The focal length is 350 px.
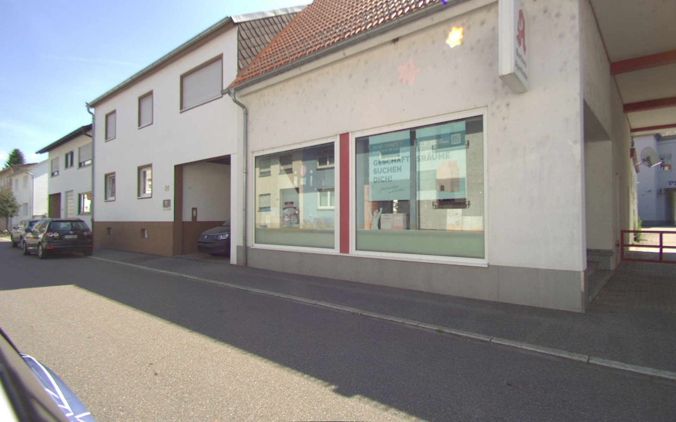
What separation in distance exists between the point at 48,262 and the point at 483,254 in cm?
1501

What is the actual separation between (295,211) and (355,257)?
9.14 feet

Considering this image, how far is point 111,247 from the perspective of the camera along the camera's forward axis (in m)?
17.1

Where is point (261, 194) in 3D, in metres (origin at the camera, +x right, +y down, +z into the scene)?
(-2.14, -0.44, 10.60)

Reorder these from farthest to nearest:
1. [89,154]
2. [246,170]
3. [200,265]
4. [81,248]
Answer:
[89,154], [81,248], [200,265], [246,170]

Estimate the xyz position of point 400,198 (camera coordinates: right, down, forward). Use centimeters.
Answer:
(140, -22, 727)

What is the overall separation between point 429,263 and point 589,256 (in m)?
2.47

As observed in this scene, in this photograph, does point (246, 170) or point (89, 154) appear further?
point (89, 154)

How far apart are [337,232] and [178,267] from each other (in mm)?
5808

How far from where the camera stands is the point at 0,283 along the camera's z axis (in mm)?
8237

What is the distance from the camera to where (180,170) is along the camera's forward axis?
13.5 meters

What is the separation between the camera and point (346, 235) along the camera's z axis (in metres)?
8.02

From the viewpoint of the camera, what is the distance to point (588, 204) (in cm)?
525

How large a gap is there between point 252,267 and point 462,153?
6.53 meters

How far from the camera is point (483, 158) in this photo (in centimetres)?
604

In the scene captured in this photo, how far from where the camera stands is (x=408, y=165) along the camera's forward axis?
716 centimetres

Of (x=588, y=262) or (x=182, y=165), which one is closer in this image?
(x=588, y=262)

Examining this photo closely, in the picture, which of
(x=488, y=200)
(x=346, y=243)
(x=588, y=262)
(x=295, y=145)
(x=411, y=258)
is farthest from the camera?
(x=295, y=145)

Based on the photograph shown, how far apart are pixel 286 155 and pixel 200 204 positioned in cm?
499

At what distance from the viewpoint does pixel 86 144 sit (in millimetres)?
20900

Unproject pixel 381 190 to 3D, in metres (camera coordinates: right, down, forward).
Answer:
(1.04, -0.42, 7.56)

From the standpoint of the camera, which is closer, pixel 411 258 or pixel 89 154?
pixel 411 258

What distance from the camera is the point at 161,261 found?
12.5 m
